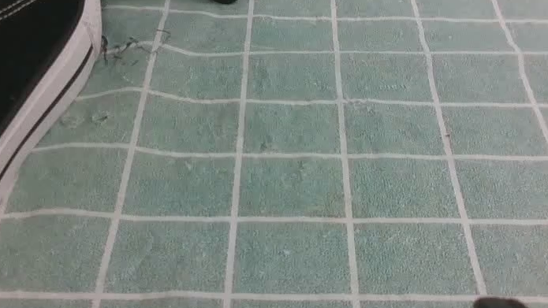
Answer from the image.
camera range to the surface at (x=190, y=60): 400 mm.
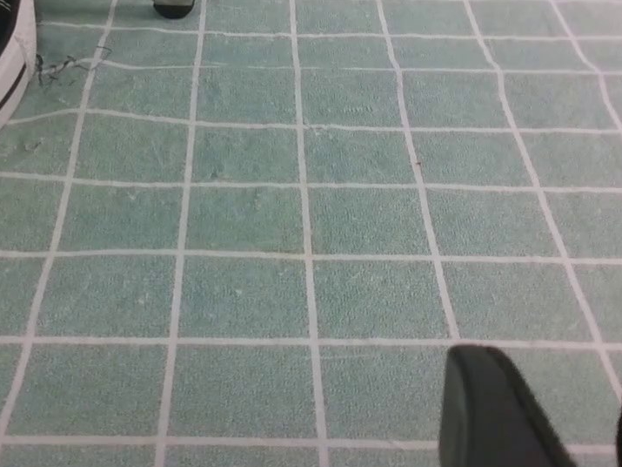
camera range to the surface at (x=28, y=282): 293 mm.
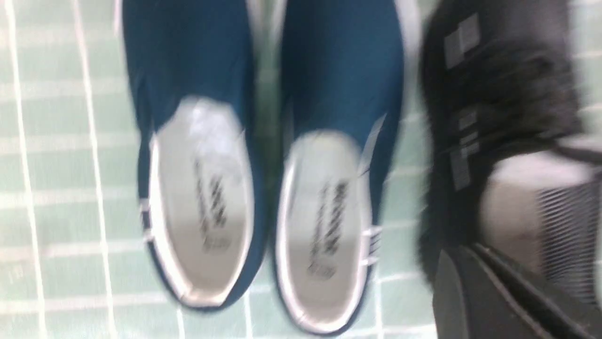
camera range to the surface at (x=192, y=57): 268 mm.
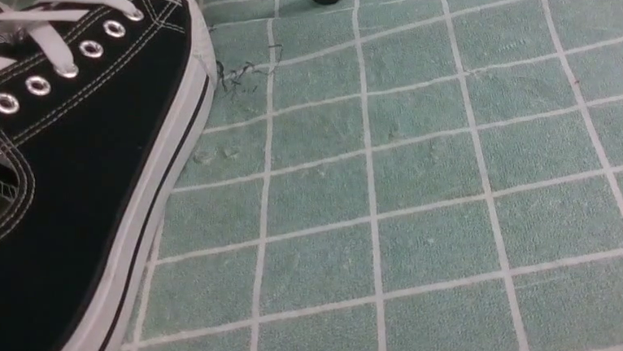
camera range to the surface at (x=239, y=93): 408 mm.
